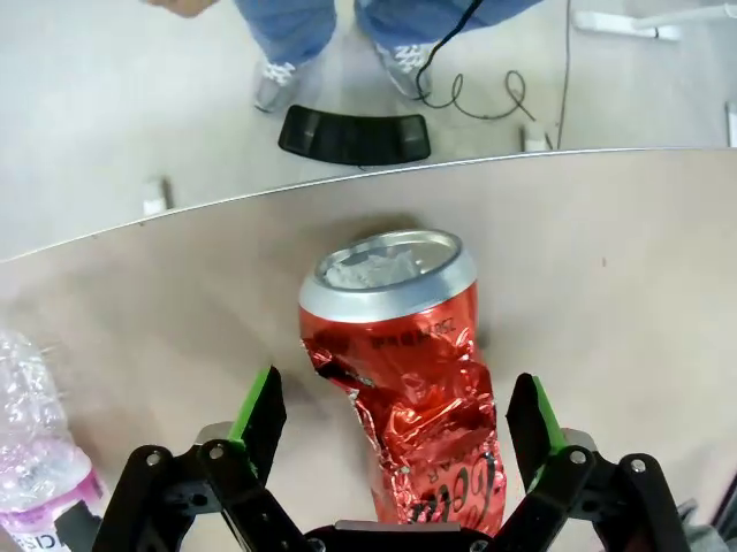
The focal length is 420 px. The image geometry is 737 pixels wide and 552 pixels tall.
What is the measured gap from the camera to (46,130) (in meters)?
0.733

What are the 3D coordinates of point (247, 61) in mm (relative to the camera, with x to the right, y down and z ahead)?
(-256, -466, 772)

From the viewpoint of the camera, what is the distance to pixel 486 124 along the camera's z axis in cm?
89.0

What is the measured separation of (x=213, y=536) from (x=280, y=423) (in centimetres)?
9.6

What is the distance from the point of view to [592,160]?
0.450 feet

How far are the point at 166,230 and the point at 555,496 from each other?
134 millimetres

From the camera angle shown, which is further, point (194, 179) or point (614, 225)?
point (194, 179)

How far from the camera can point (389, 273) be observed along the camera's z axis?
0.388 ft

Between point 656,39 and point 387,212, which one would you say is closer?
point 387,212

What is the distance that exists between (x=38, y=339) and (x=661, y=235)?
0.867 feet

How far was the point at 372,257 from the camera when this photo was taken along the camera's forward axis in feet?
0.403

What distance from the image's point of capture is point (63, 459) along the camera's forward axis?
0.394 feet

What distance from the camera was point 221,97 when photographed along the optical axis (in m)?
0.791

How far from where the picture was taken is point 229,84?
0.784 meters

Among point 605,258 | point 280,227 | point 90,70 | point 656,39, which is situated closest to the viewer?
point 280,227

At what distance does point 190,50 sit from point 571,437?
0.949 metres

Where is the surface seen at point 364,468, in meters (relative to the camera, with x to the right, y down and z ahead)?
(-0.002, 0.079, 0.166)

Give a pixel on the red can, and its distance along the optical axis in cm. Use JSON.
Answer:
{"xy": [403, 381], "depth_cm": 11.0}
